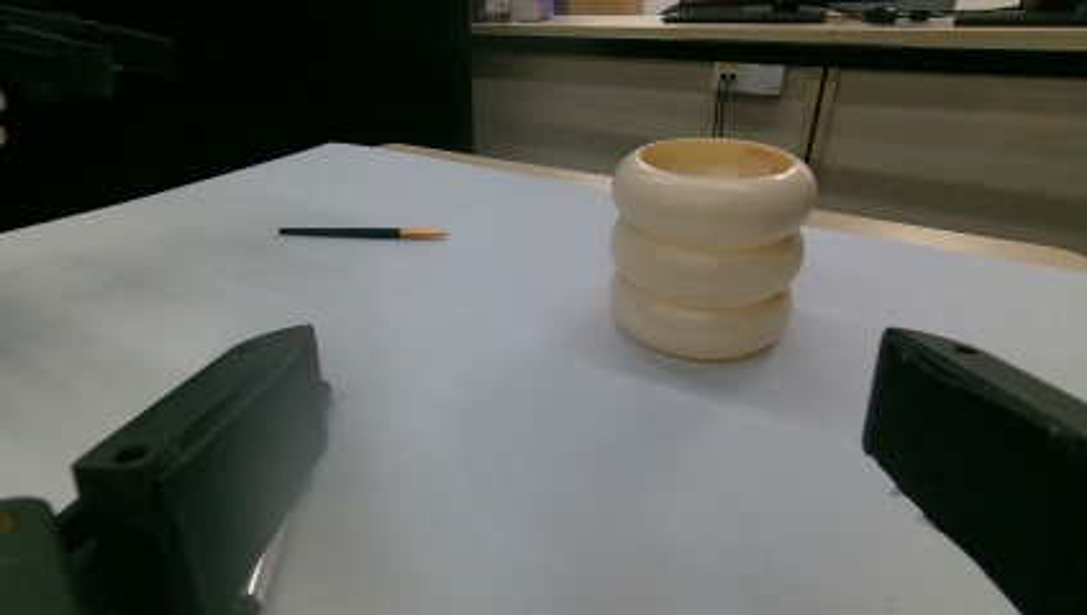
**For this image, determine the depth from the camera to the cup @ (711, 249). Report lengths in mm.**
It's 266 mm away.

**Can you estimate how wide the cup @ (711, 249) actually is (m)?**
roughly 0.097 m

